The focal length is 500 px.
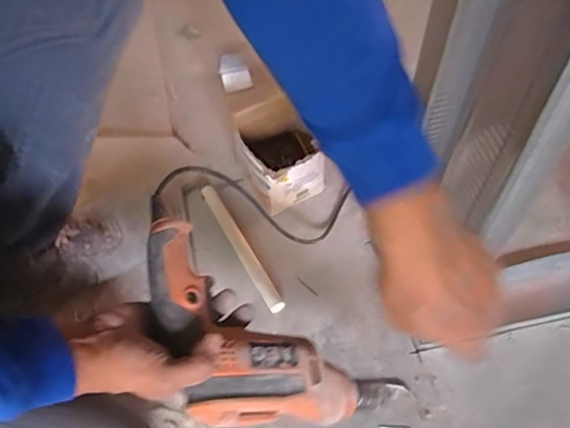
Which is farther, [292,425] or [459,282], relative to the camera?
[292,425]

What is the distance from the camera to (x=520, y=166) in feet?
1.165

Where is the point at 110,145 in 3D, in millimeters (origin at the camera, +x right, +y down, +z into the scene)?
(-276, -108, 774)

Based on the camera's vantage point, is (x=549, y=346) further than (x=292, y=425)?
Yes

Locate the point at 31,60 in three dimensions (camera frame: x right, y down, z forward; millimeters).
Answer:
(-187, -112, 360)

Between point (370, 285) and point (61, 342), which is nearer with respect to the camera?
point (61, 342)

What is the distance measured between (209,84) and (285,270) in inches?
15.92

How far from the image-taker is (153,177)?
0.750 m

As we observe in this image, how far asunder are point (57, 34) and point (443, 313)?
0.330m

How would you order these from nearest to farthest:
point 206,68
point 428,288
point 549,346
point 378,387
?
1. point 428,288
2. point 378,387
3. point 549,346
4. point 206,68

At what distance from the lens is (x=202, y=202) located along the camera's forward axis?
740 millimetres

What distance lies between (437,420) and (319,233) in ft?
0.936

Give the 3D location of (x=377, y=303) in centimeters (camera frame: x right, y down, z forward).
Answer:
(11.7, 11.7, 64.8)

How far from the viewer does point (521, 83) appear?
0.368 metres

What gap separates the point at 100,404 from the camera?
1.417ft

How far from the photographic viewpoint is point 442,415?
0.566m

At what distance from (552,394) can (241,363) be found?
393mm

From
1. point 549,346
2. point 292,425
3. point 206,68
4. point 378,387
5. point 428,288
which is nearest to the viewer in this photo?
point 428,288

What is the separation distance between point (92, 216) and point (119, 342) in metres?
0.310

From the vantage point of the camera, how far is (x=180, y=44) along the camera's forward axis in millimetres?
952

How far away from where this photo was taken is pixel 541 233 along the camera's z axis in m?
0.731

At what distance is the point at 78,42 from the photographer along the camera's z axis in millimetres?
367

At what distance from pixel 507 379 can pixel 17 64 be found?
597mm
